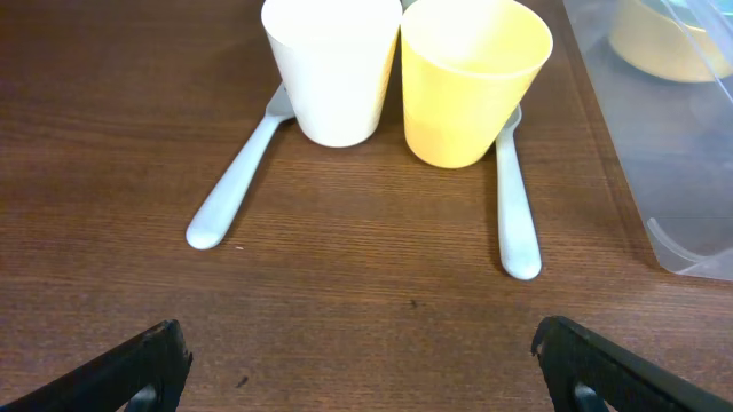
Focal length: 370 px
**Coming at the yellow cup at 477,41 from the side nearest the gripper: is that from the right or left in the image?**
left

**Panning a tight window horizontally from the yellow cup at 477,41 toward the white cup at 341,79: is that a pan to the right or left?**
left

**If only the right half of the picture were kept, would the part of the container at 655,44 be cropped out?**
no

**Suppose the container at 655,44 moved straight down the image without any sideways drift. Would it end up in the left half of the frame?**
no

